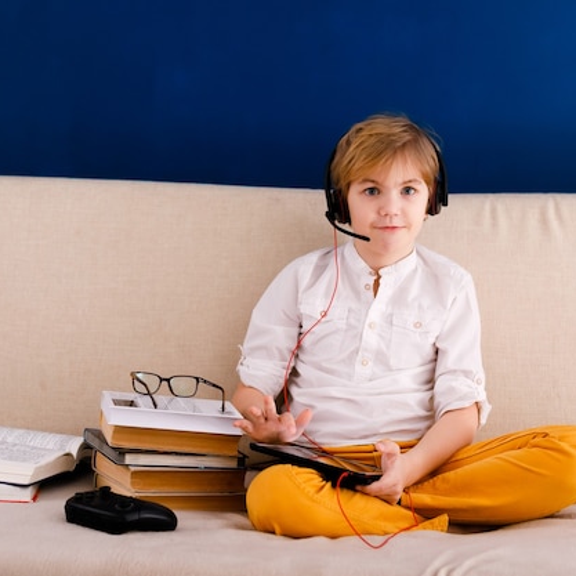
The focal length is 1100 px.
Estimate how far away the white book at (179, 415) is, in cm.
190.7
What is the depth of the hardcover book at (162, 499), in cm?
197.4
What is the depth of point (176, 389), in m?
2.240
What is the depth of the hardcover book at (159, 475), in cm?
195.1
